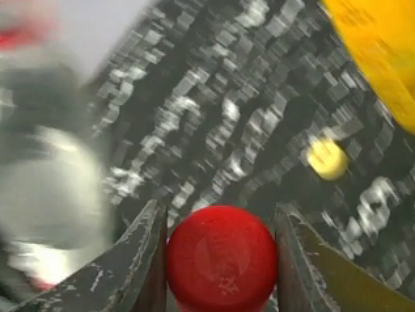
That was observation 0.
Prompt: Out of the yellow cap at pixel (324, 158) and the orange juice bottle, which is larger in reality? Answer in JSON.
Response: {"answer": "orange juice bottle"}

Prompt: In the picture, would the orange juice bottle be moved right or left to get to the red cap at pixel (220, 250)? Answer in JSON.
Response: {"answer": "left"}

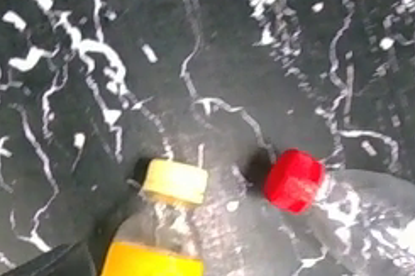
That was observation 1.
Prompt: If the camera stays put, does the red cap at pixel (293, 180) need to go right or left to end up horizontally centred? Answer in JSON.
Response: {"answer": "left"}

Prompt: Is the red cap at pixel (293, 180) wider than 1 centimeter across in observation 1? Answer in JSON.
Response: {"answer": true}

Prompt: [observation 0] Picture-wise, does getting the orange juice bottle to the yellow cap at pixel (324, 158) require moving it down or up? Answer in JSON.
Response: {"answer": "down"}

